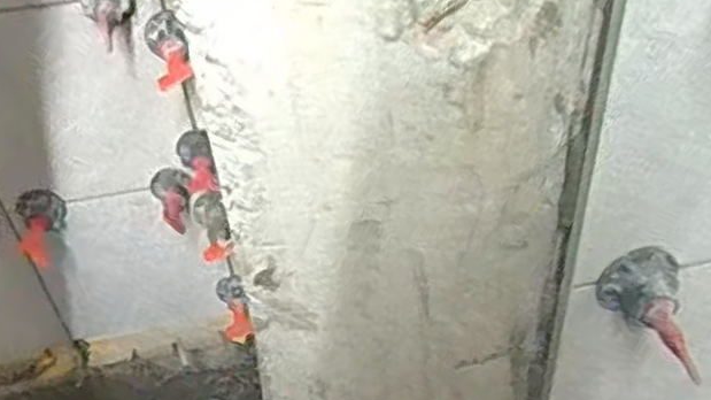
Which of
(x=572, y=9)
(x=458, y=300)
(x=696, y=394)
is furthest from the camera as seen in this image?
(x=696, y=394)

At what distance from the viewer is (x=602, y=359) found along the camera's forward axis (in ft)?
1.11

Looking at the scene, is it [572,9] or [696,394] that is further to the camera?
[696,394]

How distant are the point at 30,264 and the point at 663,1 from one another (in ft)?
1.78

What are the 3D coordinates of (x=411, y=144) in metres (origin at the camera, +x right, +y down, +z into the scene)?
(0.019, -0.017, 0.264)

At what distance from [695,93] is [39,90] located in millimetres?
437

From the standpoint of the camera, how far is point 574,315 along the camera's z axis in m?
0.31

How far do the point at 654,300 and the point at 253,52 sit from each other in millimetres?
169

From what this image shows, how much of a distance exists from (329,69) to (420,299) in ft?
0.37

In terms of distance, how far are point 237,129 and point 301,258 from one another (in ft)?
0.19

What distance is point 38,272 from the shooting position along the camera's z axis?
2.096 feet

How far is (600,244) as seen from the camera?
288mm

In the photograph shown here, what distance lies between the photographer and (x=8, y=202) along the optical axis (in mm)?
594

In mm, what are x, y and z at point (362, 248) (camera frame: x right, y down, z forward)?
(3, 19, 290)

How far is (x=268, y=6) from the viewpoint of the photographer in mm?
226

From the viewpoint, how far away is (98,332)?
71.1 centimetres

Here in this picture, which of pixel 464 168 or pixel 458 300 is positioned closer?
pixel 464 168

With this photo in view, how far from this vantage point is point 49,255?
63.3 cm

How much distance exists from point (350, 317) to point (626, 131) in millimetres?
127

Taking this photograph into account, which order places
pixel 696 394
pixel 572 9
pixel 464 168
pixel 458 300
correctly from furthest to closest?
pixel 696 394, pixel 458 300, pixel 464 168, pixel 572 9

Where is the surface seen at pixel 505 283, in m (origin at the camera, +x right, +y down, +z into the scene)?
(0.062, 0.035, 0.319)

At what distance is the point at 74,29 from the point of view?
20.74 inches
